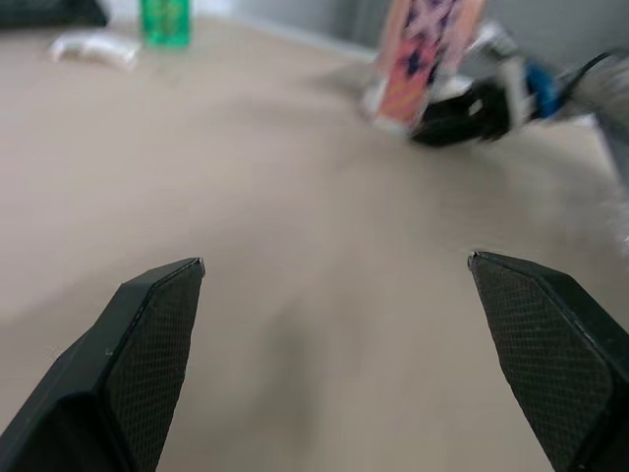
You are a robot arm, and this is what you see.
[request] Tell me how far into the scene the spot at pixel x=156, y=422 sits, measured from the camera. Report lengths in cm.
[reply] It's roughly 7.1 centimeters from the lens.
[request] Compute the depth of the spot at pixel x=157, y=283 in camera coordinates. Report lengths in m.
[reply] The spot at pixel x=157, y=283 sits about 0.077 meters away.
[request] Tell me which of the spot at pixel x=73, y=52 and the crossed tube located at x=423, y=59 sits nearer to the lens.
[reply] The crossed tube located at x=423, y=59 is closer.
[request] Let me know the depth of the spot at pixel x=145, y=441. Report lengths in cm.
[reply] Estimated at 6.7 centimeters.
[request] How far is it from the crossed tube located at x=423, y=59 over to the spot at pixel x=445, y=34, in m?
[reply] Straight line: 0.030 meters.
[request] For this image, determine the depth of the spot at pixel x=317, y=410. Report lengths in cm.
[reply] Looks like 15.2 centimeters.
